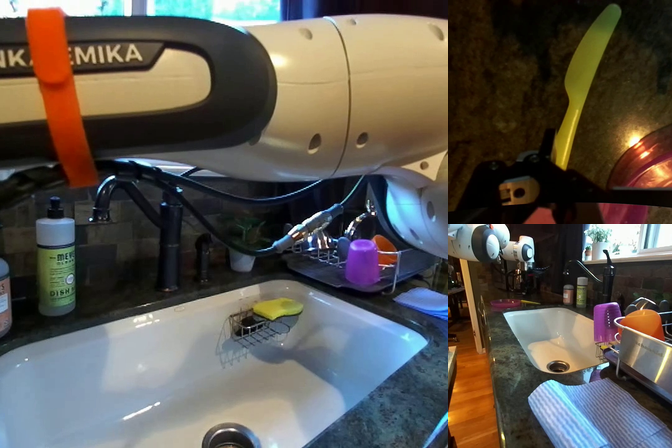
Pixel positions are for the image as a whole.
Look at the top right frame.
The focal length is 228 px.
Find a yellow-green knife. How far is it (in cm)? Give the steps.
Location: (583, 68)
Endpoints: (564, 78), (590, 87)
Span in pixels = sqrt((590 - 564)^2 + (87 - 78)^2) = 28 px
Physical span: about 2.3 cm
Depth = focal length * physical span / span in pixels = 228 * 2.3 / 28 = 18.7 cm
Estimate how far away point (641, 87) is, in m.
0.190
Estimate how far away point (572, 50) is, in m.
0.183
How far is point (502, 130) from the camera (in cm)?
22.3
